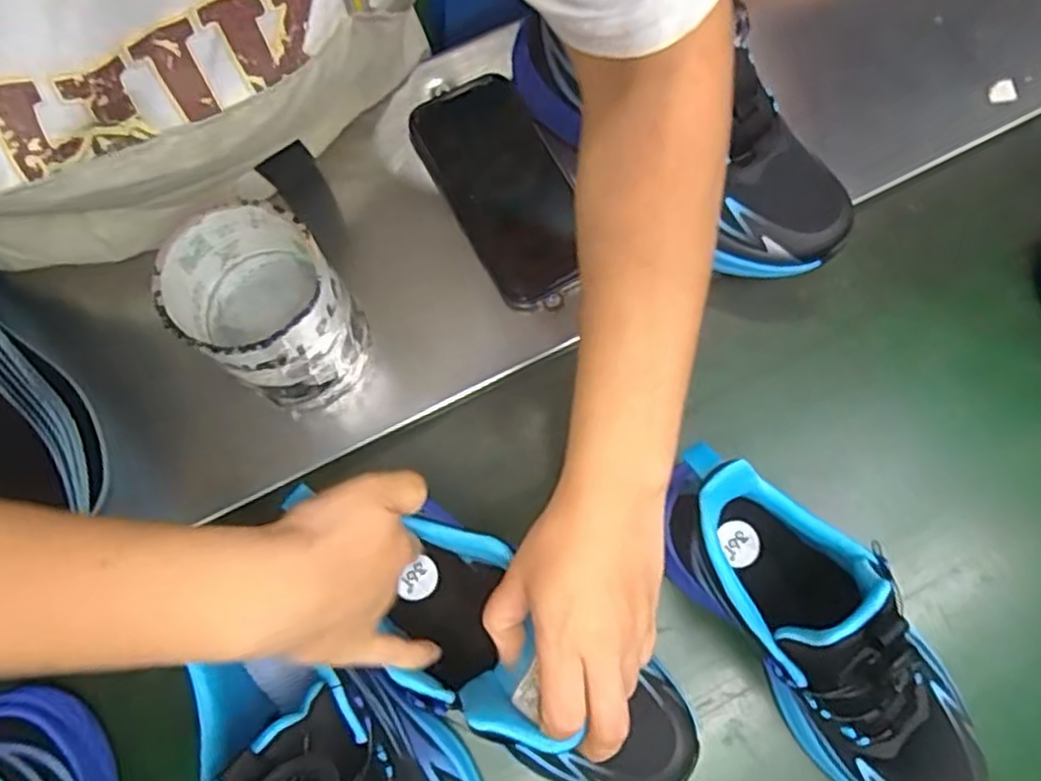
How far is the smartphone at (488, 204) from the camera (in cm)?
50.7
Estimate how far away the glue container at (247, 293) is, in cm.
42.3
